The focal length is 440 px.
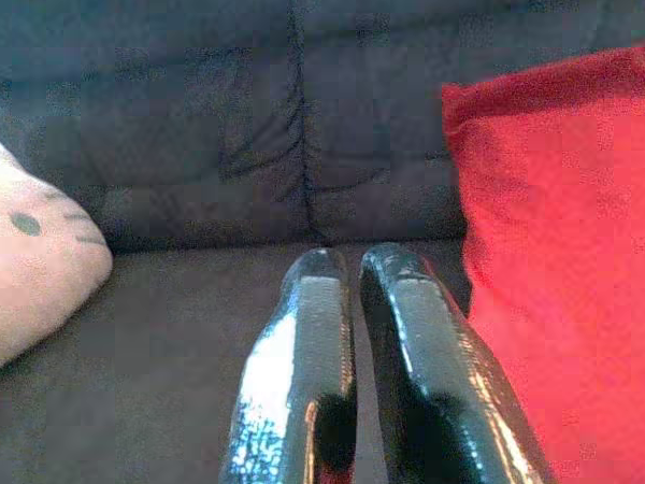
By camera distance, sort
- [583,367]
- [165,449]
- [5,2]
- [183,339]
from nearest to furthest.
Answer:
[583,367] < [165,449] < [183,339] < [5,2]

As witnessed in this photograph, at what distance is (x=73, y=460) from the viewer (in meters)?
0.411

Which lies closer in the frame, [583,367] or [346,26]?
[583,367]

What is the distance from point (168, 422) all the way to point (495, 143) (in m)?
0.467

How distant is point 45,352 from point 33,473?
17.3cm

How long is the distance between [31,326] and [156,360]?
0.175 metres

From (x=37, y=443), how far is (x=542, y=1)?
2.430 feet

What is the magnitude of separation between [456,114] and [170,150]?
1.417ft

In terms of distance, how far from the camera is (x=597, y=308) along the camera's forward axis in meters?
0.333

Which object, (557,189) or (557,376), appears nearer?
(557,376)

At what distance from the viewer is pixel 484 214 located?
0.464 metres

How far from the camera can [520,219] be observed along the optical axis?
43.1cm

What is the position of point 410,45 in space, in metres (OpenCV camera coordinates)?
(0.116, -0.261, 0.571)

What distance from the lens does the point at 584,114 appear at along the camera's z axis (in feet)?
1.596

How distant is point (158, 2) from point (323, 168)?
32.8cm

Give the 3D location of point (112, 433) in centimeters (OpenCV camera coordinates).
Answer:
(-20.5, 18.7, 42.7)

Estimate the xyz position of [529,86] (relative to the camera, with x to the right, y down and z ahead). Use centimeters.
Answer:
(24.6, -18.5, 51.1)

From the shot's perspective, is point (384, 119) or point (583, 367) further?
point (384, 119)

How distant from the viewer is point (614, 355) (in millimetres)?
304

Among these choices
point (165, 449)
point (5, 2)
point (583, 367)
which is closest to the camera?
point (583, 367)

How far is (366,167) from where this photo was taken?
630mm

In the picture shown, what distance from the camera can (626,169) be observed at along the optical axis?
1.389 ft

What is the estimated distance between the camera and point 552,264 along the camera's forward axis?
377 mm
